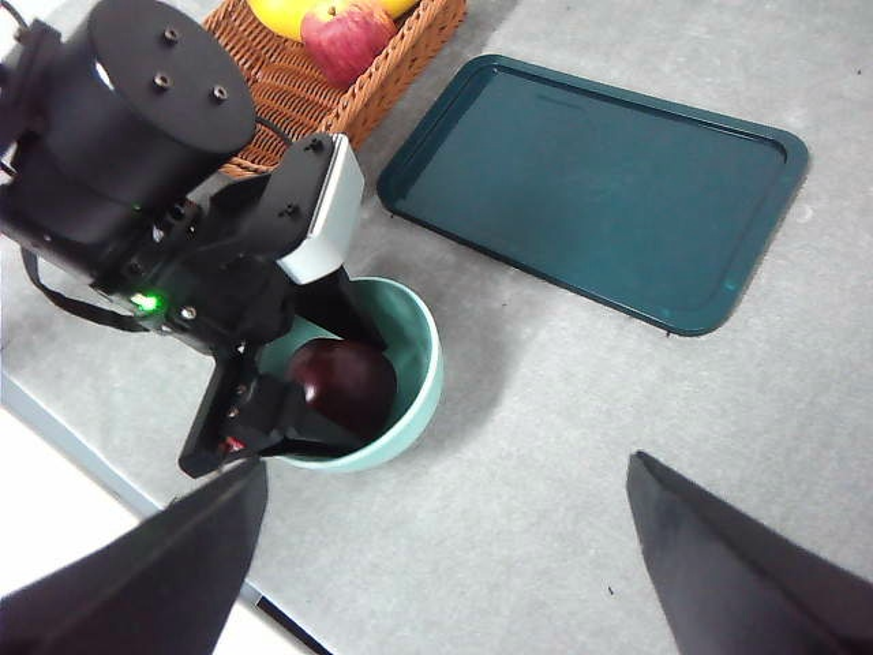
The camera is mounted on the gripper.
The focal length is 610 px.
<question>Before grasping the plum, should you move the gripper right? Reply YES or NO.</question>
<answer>NO</answer>
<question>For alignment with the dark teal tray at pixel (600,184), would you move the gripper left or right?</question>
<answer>Right</answer>
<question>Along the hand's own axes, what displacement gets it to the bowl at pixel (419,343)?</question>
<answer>17 millimeters left, 71 millimeters down and 236 millimeters forward</answer>
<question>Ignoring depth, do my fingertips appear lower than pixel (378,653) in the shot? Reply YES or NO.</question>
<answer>NO</answer>
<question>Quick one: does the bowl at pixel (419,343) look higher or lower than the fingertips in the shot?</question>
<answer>Higher</answer>
